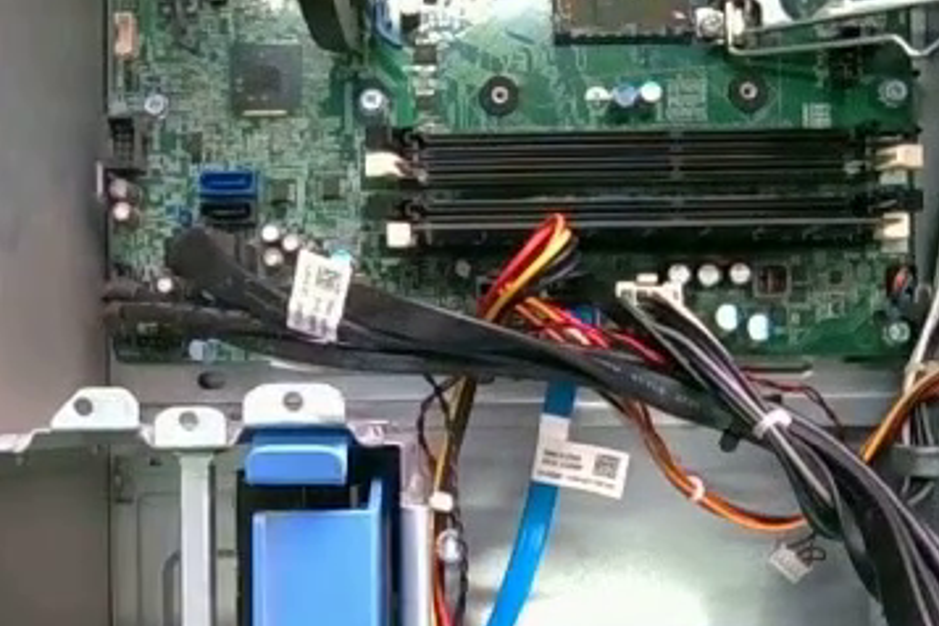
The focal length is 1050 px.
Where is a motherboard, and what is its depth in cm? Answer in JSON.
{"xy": [416, 22], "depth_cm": 31.4}
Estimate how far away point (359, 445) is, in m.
0.187
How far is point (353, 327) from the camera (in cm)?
24.7
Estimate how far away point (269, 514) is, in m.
0.177
